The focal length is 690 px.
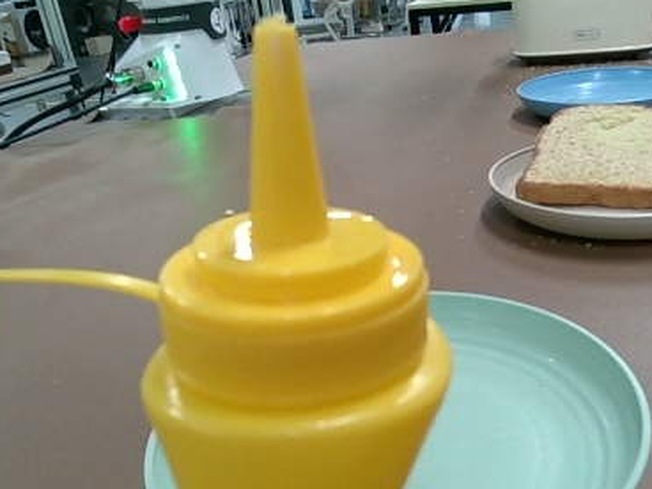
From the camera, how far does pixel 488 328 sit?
13.28 inches

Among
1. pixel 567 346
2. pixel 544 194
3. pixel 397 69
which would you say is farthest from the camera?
pixel 397 69

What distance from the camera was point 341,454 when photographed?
0.081m

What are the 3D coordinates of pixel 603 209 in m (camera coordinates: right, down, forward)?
(0.204, -0.026, 0.492)

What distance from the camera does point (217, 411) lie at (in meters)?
0.080

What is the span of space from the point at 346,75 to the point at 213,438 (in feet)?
3.902

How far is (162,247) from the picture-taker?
0.553 metres

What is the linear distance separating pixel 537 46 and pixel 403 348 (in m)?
1.115

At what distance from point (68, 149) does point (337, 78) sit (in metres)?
0.469

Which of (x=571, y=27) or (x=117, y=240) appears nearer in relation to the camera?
(x=117, y=240)

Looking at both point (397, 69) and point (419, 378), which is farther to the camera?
point (397, 69)

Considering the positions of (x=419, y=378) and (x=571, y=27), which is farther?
(x=571, y=27)

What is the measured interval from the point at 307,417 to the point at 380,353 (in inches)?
0.45

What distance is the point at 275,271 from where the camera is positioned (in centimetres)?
8.0

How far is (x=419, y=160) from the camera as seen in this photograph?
685 millimetres

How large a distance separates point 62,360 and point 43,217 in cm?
30.3

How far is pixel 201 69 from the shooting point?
1.088 metres

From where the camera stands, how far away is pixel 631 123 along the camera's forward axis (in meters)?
0.563

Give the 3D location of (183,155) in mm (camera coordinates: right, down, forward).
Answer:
(-165, -103, 826)

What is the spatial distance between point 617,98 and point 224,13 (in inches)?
24.70

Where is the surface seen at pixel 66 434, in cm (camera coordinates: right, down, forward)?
(-12.5, 9.2, 33.4)

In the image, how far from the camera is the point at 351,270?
8.1 cm

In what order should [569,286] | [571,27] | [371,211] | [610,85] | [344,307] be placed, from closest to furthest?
1. [344,307]
2. [569,286]
3. [371,211]
4. [610,85]
5. [571,27]
